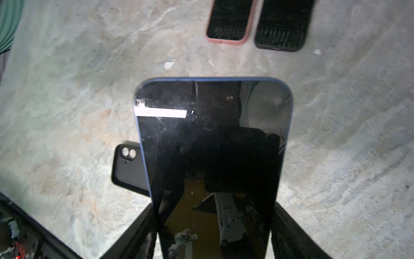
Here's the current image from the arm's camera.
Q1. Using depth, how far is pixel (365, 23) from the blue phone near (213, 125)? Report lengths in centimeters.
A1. ~28.0cm

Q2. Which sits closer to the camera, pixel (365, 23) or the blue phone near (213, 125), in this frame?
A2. the blue phone near (213, 125)

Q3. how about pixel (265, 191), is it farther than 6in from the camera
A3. no

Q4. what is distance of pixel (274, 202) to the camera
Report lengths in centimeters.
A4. ~8.1cm

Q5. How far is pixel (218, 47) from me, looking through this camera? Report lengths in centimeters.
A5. ~25.5cm

